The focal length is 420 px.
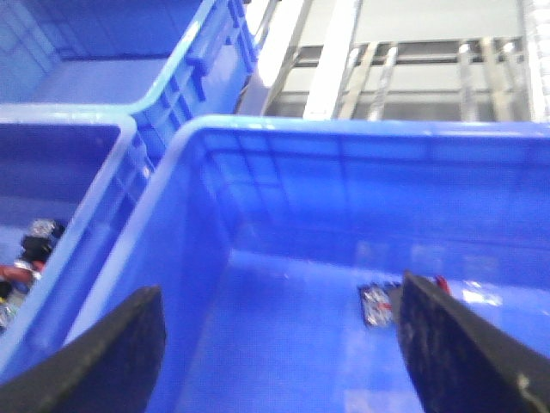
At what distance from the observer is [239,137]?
0.376m

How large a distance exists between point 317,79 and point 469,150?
360 mm

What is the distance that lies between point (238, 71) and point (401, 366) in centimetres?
44.3

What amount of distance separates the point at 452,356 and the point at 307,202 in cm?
35.1

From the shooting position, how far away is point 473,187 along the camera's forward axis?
0.355 m

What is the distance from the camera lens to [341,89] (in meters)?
0.629

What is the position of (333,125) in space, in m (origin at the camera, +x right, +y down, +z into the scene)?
(0.049, -0.058, 0.343)

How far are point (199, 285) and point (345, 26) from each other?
0.530 metres

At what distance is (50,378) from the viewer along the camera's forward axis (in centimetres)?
7.2

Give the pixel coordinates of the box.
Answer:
[284, 137]

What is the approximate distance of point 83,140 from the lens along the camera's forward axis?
1.442ft

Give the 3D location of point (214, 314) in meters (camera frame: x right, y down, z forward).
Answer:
(-0.060, 0.122, 0.440)

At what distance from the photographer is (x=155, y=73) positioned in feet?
2.412

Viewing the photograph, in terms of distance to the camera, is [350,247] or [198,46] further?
[198,46]

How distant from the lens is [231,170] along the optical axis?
1.384ft

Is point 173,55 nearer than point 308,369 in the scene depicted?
No

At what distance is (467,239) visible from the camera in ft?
1.386

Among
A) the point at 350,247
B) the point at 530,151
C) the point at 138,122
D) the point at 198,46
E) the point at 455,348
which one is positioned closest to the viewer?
the point at 455,348
